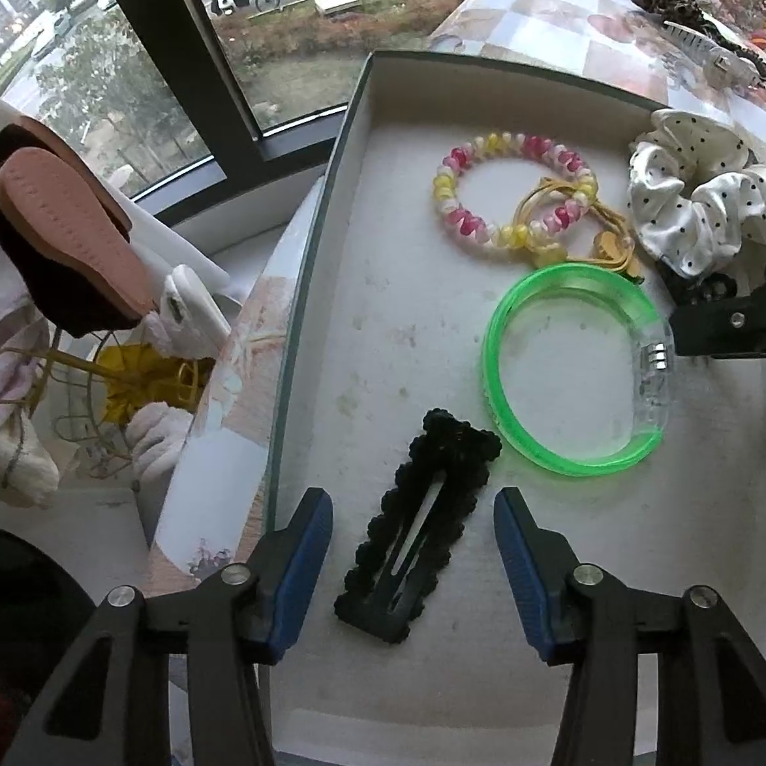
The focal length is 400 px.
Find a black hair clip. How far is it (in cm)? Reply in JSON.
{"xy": [384, 597], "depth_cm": 12.3}
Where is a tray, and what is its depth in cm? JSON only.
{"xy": [460, 706], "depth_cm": 12.2}
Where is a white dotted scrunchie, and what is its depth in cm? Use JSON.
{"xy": [696, 231], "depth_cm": 13.2}
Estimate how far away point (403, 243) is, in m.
0.152
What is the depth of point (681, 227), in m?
0.136
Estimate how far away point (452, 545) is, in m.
0.133
